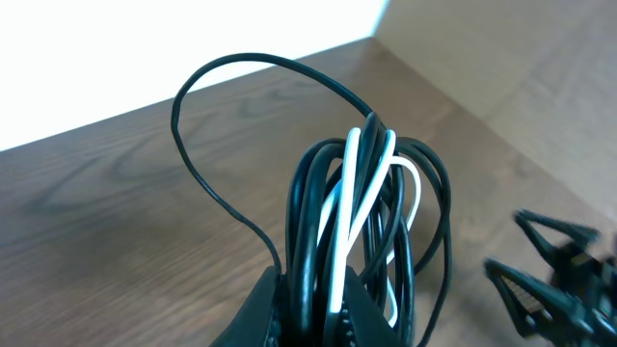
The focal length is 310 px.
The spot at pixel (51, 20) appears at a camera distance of 14in.
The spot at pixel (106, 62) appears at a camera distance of 17in.
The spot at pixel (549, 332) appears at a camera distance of 11in.
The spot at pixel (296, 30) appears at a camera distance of 27in.
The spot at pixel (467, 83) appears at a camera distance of 32in.
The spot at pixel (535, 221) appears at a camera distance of 15in.
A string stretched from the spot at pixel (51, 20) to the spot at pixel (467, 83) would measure 34in.
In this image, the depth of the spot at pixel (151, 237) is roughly 16in.
